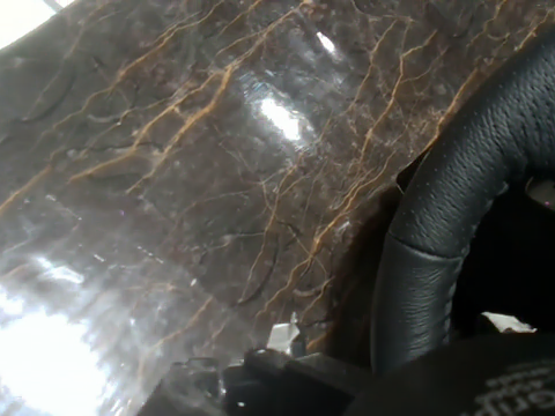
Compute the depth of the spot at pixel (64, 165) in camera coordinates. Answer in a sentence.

In camera coordinates, the spot at pixel (64, 165) has a depth of 10.8 inches.

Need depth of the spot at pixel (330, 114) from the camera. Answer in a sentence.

The distance between the lens and the spot at pixel (330, 114) is 13.1 inches.

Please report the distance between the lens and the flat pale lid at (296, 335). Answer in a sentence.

This photo doesn't show any flat pale lid.

